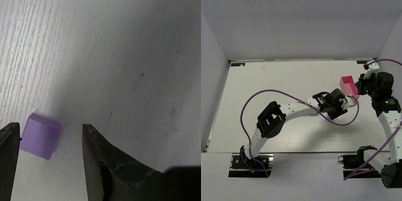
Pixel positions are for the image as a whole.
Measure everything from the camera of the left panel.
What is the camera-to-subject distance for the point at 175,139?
22.5cm

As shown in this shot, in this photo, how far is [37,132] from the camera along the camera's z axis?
197 mm

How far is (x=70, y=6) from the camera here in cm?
19.3

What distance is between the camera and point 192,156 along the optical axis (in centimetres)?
23.0

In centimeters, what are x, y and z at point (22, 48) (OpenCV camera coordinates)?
(-6.5, -4.3, 19.6)

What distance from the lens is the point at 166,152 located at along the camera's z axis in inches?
8.94

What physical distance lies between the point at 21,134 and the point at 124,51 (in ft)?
0.374

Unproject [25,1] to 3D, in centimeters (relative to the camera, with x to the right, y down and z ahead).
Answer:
(-6.0, -8.0, 18.9)

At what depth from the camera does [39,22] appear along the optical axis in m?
0.193

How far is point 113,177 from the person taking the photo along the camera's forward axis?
0.233 ft

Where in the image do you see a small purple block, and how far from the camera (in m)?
(39, 137), 0.198 m

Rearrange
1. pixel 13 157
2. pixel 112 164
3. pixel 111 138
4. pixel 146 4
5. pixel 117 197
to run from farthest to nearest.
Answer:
pixel 111 138 > pixel 146 4 > pixel 13 157 > pixel 112 164 > pixel 117 197

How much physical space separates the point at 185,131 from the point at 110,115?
6.7 cm

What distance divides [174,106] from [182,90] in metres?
0.015

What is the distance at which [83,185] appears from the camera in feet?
0.744

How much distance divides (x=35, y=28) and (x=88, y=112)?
0.274 feet

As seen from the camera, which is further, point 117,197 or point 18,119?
point 18,119
